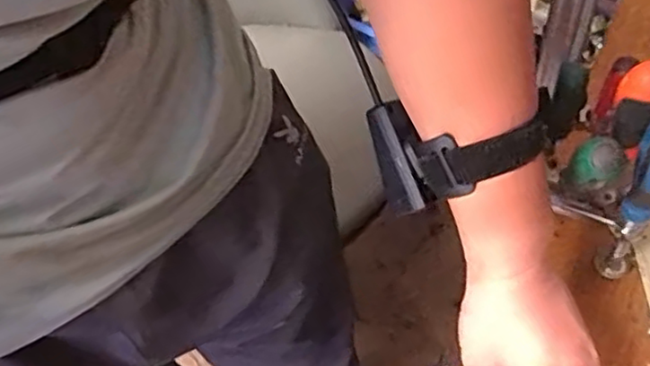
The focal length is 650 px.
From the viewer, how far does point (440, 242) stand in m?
1.387

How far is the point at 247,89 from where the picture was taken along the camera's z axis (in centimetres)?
50.3

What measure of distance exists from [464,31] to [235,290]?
30.7 cm

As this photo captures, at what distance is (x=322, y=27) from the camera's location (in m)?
1.175

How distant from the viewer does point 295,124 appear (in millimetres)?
564

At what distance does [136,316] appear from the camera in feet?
1.565

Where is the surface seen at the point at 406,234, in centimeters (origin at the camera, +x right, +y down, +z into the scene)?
(18.3, 11.5, 140.3)

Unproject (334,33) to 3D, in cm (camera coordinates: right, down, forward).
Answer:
(2.5, -25.5, 116.9)

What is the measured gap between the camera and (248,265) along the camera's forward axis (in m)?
0.538

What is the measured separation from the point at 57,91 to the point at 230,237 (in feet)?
0.690

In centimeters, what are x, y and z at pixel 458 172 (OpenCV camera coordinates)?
(7.5, -0.5, 35.3)

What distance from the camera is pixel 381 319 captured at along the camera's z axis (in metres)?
1.318

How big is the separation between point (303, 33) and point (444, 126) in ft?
2.844

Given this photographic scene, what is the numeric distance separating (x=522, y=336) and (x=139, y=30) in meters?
0.276

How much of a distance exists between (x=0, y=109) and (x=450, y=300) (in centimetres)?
112.8

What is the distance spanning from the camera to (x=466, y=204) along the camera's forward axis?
368 millimetres

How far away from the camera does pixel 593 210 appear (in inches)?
19.38

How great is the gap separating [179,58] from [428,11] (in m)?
0.180
